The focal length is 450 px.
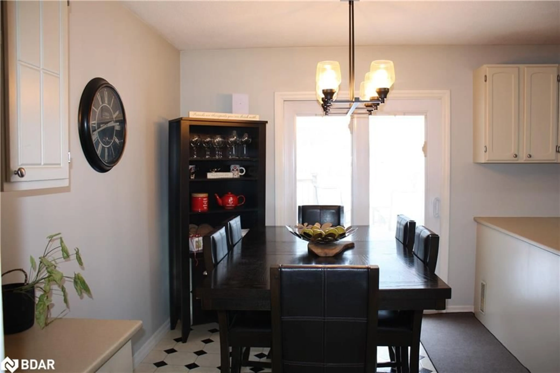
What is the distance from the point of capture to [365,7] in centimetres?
303

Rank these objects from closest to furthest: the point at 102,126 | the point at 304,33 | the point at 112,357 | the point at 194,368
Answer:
the point at 112,357 → the point at 102,126 → the point at 194,368 → the point at 304,33

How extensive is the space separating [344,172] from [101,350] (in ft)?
10.1

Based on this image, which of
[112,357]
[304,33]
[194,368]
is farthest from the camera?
[304,33]

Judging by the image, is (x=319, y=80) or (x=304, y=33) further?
(x=304, y=33)

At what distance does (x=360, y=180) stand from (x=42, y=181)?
3116 mm

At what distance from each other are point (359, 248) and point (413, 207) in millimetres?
1610

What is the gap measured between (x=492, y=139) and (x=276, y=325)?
285 centimetres

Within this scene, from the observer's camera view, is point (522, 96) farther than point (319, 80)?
Yes

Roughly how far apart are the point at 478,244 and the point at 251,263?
8.37 feet

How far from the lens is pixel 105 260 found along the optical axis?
106 inches

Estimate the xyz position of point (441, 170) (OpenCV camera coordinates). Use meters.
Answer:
(1.47, -0.15, 4.08)

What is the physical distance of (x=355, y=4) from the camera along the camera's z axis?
2.97 meters

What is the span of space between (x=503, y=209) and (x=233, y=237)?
8.42ft

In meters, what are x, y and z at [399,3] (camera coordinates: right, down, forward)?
(0.79, -1.21, 2.95)

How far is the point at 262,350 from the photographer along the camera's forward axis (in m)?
3.36

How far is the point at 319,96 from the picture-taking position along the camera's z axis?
2832 mm

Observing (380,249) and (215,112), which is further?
(215,112)

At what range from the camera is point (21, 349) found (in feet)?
4.60

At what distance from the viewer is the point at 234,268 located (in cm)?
226

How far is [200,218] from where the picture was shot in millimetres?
3977

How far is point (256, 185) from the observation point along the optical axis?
3984mm

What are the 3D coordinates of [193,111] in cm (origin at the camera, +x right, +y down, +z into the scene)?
(-75, -65, 388)
